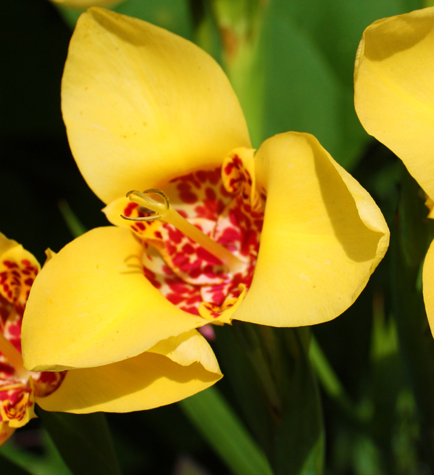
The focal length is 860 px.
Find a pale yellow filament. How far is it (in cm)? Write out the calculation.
Position in the image: (183, 226)
Opposite edges: (130, 191), (243, 267)
Apparent size = √((243 − 130)² + (267 − 191)²) = 136 px
Real size ≈ 4.0 cm
Distance from the camera = focal length × real size ÷ apparent size = 860 × 4.0 ÷ 136 = 25.3 cm
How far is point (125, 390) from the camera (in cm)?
22.1
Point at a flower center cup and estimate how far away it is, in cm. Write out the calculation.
Position in the image: (202, 236)
Opposite edges: (186, 311), (234, 150)
Apparent size = √((234 − 186)² + (311 − 150)²) = 168 px
Real size ≈ 5.2 cm
Distance from the camera = focal length × real size ÷ apparent size = 860 × 5.2 ÷ 168 = 26.6 cm
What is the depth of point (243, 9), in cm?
28.0
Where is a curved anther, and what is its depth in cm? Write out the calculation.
Position in the image: (148, 203)
Opposite edges: (121, 214), (169, 204)
Apparent size = √((169 − 121)² + (214 − 204)²) = 49 px
Real size ≈ 1.4 cm
Distance from the camera = focal length × real size ÷ apparent size = 860 × 1.4 ÷ 49 = 24.6 cm
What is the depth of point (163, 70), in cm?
24.0
